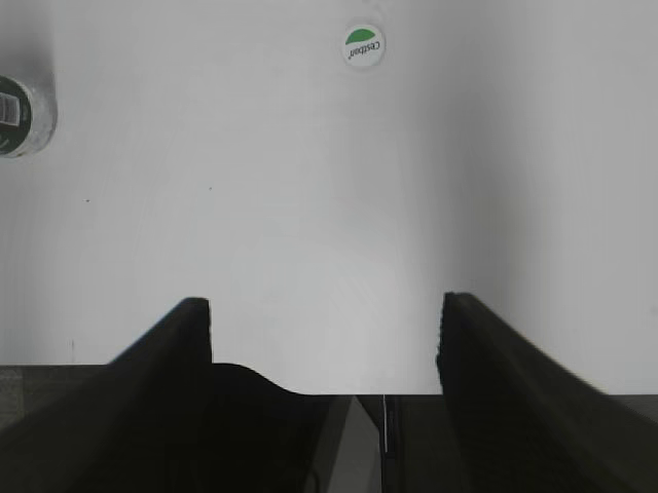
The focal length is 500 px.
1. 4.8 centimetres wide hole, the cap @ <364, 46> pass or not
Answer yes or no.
yes
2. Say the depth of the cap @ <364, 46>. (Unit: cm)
It's about 35.2 centimetres away.
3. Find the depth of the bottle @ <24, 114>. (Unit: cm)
About 35.7 centimetres.
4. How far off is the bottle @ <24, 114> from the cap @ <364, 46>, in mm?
roughly 243 millimetres
